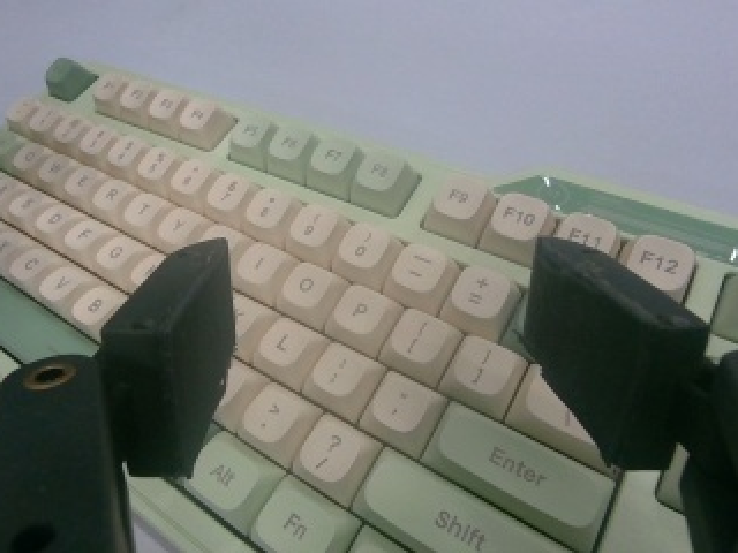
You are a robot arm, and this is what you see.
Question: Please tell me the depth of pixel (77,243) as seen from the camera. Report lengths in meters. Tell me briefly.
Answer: From where the picture was taken, pixel (77,243) is about 0.176 m away.

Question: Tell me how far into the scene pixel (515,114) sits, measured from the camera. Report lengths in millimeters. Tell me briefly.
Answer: Pixel (515,114) lies at roughly 231 mm from the camera.

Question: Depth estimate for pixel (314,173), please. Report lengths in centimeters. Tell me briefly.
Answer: Measured from the camera, pixel (314,173) is 17.4 cm away.

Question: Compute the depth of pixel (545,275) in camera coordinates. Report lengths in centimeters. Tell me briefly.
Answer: The depth of pixel (545,275) is 9.0 cm.

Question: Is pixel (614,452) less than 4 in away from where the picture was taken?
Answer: Yep

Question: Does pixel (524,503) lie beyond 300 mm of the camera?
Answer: Nope

